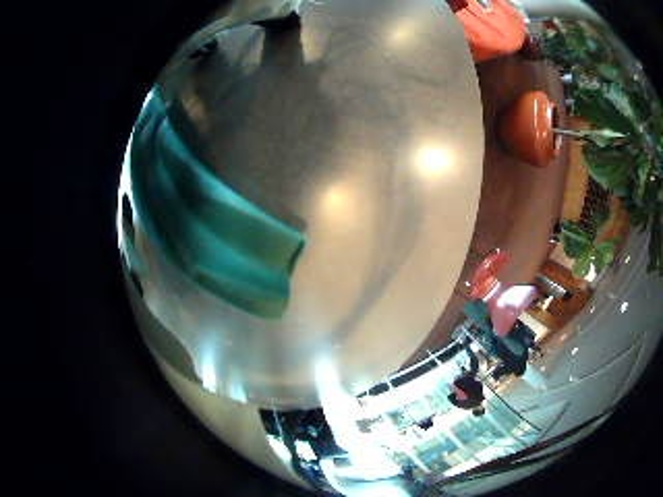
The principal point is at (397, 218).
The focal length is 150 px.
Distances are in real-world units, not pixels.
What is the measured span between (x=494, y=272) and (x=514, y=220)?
1.160 meters

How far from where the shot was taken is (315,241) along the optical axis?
2.44 inches

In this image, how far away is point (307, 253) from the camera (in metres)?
0.062

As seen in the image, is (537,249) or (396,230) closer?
(396,230)

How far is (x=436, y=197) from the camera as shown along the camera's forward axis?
8.3 cm

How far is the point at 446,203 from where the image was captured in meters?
0.088

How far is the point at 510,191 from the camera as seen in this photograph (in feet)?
5.069

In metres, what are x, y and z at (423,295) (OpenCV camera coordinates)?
(0.020, 0.057, 0.109)

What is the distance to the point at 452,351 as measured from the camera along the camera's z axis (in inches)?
97.26

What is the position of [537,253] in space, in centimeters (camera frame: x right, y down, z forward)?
(357.5, 89.2, 305.0)

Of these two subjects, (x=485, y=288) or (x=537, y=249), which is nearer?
(x=485, y=288)

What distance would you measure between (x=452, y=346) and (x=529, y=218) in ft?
9.455

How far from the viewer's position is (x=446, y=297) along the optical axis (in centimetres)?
12.6

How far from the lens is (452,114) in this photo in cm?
7.0

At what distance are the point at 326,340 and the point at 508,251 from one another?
2.671m

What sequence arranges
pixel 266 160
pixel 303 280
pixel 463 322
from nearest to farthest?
pixel 266 160, pixel 303 280, pixel 463 322

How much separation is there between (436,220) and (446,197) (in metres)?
0.014

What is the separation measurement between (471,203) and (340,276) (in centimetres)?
9.1

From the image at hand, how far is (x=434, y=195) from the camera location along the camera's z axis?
0.270 ft

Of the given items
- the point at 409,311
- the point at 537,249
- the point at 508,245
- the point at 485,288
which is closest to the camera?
the point at 409,311

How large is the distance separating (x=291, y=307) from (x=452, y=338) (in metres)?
3.564

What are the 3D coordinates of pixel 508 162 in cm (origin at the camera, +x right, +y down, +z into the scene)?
(116.9, -59.2, 136.3)

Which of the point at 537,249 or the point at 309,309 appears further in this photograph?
the point at 537,249
